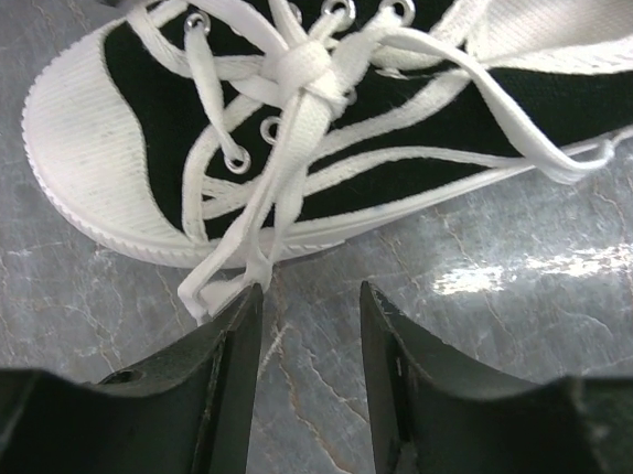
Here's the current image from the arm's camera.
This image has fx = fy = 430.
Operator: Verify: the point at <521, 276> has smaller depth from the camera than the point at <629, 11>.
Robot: no
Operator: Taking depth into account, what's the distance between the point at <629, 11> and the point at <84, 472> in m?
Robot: about 0.16 meters
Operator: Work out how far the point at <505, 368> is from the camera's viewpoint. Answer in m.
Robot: about 0.17 meters
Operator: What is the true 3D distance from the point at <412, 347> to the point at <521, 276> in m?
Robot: about 0.09 meters
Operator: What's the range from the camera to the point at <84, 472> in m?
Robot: about 0.04 meters
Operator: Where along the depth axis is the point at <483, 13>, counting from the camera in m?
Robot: about 0.10 meters
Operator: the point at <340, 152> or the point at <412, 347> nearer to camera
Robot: the point at <412, 347>
